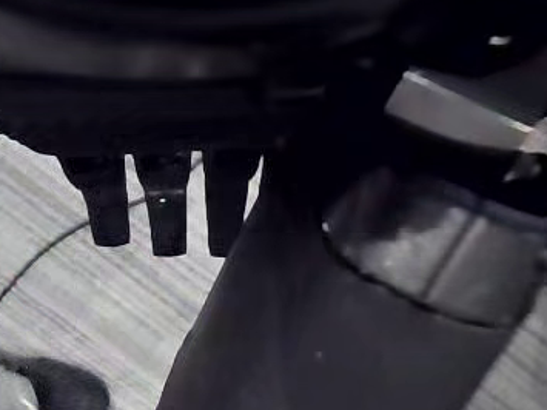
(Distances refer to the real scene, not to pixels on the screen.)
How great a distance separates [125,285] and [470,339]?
23.66 inches

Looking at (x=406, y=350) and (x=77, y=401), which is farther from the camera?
(x=77, y=401)

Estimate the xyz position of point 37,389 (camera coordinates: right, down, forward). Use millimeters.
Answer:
(-292, 230, 553)

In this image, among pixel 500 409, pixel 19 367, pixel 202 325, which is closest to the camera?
pixel 202 325

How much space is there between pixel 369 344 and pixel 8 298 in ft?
2.02

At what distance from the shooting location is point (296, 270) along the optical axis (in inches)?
2.57

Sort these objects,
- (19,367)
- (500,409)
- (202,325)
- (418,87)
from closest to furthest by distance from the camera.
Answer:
(418,87)
(202,325)
(19,367)
(500,409)

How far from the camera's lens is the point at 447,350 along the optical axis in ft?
0.21

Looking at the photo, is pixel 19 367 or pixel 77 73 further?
pixel 19 367

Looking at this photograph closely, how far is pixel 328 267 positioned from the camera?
2.45 inches

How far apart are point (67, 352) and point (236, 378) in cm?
58.5

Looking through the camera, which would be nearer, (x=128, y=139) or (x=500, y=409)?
(x=128, y=139)

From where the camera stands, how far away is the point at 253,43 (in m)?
0.06

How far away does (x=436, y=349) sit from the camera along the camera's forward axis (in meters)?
0.06

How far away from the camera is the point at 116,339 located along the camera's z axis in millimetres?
597

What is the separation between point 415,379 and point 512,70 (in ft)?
0.13

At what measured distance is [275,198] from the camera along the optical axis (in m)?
0.07

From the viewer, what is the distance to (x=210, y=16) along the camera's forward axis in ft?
0.18

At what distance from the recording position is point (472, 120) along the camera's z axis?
55mm

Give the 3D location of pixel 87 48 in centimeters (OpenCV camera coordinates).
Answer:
(-2.5, -2.1, 6.3)

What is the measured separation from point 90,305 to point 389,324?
0.60 metres

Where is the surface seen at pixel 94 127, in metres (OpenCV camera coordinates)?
(-0.031, -0.014, 0.081)

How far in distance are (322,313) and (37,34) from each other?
5.3 cm
